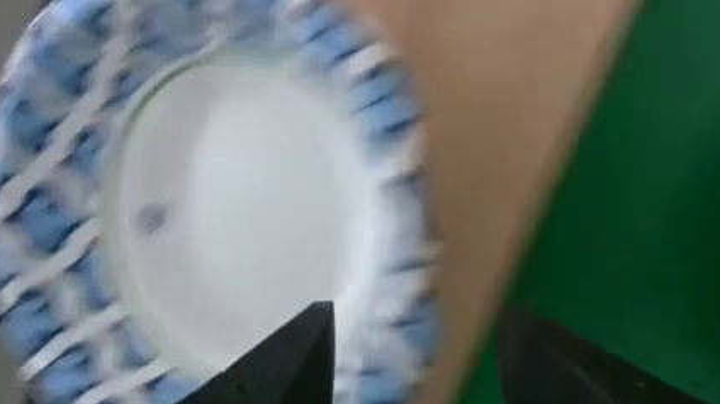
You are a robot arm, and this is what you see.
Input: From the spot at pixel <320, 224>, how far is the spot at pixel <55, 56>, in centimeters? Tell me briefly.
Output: About 11.2 centimetres, straight-line.
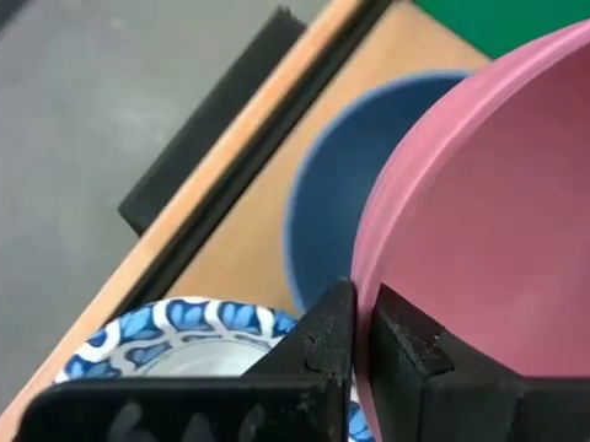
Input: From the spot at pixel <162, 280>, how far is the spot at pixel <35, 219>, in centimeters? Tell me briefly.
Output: About 109.6 centimetres, straight-line.
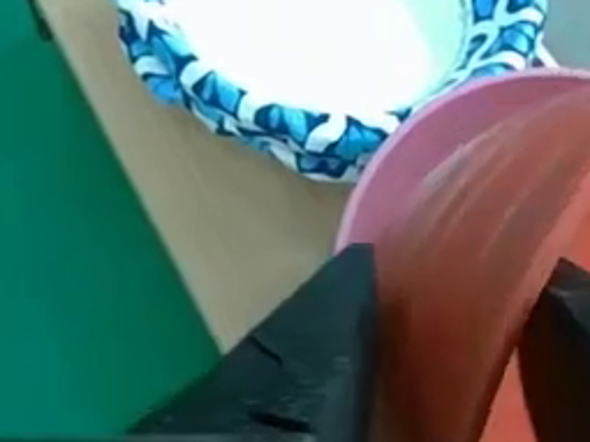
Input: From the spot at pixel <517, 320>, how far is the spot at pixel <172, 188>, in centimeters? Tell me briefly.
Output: About 25.1 centimetres, straight-line.
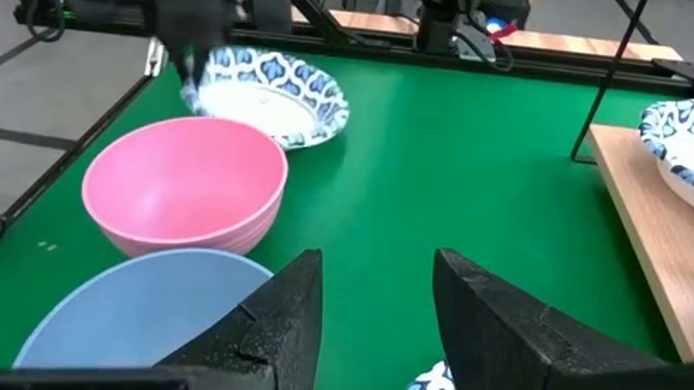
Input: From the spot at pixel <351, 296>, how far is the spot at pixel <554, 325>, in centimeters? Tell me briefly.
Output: About 29.2 centimetres, straight-line.
